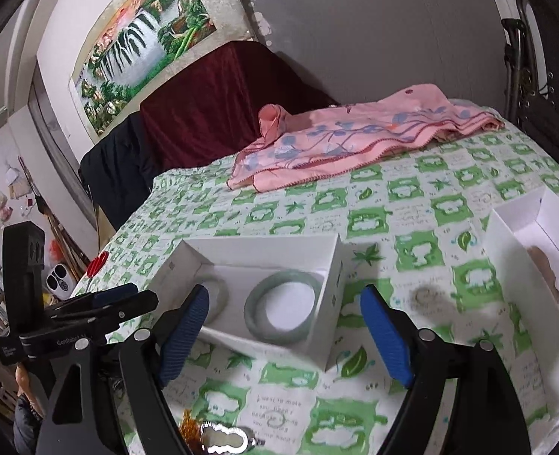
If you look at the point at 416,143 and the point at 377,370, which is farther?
the point at 416,143

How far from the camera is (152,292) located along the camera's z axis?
174 millimetres

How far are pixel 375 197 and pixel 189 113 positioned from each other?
21.22 inches

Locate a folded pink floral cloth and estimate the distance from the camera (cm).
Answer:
(346, 148), 33.8 cm

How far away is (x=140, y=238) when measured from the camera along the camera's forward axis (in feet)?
1.41

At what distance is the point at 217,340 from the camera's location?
0.16 meters

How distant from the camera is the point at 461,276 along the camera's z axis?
136 mm

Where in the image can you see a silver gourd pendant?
(224, 439)

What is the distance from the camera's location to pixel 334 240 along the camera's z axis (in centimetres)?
16.9

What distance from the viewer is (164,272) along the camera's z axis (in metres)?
0.24

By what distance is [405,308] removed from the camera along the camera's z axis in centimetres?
14.3

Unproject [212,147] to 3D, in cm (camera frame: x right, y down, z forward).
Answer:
(-18.4, -21.9, 58.9)

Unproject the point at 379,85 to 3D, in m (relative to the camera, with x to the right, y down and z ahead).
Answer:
(0.283, -0.407, 0.527)

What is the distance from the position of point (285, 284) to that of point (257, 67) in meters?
0.51

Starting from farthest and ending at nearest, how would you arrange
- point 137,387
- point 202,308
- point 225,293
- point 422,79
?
point 422,79, point 225,293, point 202,308, point 137,387

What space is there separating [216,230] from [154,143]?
0.53 meters

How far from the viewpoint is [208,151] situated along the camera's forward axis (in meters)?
0.60

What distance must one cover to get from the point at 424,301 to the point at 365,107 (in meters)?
0.55

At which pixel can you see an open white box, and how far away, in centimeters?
[333,279], 15.1 centimeters

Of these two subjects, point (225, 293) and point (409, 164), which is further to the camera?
point (409, 164)
